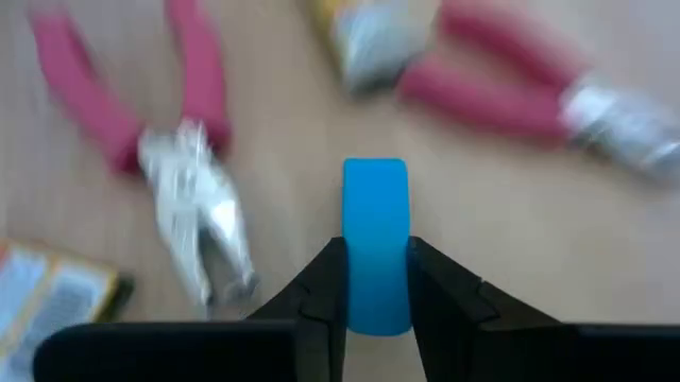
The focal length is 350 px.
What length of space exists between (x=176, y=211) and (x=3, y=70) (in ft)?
0.339

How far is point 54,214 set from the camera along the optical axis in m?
0.119

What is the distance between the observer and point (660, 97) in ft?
0.597

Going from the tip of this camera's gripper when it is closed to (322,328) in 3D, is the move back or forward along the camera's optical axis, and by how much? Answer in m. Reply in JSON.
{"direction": "back", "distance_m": 0.054}

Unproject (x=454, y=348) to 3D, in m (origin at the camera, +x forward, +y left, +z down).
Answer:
(0.067, -0.022, 0.031)

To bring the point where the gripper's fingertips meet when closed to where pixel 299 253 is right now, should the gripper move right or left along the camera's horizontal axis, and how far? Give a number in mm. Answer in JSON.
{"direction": "left", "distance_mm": 26}

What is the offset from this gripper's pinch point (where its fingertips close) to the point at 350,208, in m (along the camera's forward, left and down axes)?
(-0.005, 0.008, -0.013)

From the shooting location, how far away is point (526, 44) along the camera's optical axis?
160 mm

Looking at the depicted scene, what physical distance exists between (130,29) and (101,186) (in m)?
0.079

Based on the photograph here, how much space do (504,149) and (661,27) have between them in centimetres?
15.3

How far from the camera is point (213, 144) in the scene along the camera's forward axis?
0.127 meters

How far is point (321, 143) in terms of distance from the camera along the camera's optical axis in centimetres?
14.4

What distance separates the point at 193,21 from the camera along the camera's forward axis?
0.139 meters

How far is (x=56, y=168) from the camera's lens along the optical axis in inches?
4.95

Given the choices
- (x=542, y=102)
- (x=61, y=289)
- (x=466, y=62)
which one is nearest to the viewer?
(x=61, y=289)

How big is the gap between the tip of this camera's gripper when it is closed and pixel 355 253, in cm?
1.2

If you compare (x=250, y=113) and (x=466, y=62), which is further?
(x=466, y=62)

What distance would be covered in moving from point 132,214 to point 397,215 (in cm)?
9.4

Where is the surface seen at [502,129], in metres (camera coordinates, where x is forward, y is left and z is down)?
(0.146, -0.068, -0.026)

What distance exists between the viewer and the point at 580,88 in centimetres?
15.6

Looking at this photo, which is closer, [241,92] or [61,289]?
[61,289]

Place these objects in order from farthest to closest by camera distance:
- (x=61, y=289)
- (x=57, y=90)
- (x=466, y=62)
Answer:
1. (x=466, y=62)
2. (x=57, y=90)
3. (x=61, y=289)

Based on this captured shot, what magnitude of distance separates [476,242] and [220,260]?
9.6cm

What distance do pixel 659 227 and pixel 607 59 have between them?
0.098m

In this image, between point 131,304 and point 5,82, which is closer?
point 131,304

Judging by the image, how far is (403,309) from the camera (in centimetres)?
9.4

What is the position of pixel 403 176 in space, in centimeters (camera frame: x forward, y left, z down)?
(10.8, -1.9, -0.5)
